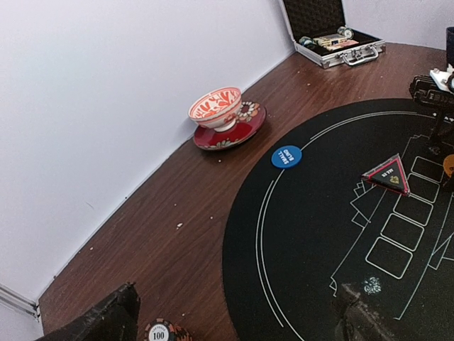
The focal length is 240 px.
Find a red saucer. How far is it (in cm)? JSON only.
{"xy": [251, 116], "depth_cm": 48.0}
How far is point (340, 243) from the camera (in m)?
0.242
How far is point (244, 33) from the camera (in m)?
0.567
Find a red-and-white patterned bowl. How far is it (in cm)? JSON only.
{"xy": [211, 106], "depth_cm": 50.7}
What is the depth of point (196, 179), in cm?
42.1
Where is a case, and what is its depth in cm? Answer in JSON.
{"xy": [309, 18], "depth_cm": 61.3}
